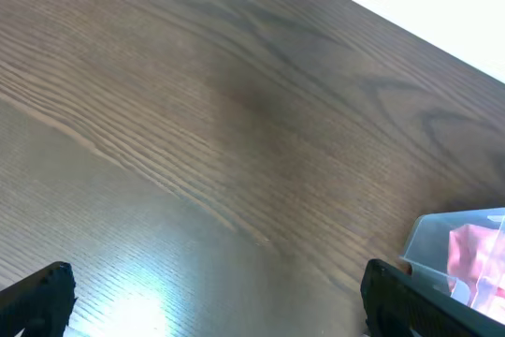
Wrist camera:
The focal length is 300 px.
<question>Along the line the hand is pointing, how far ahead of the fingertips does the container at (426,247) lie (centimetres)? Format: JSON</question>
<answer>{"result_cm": 21.9}</answer>
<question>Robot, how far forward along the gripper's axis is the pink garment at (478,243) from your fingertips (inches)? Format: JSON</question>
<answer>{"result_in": 7.2}</answer>
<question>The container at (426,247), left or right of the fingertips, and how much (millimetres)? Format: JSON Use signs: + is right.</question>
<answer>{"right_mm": 266}</answer>
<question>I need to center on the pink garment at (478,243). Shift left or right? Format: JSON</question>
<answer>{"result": "right"}</answer>
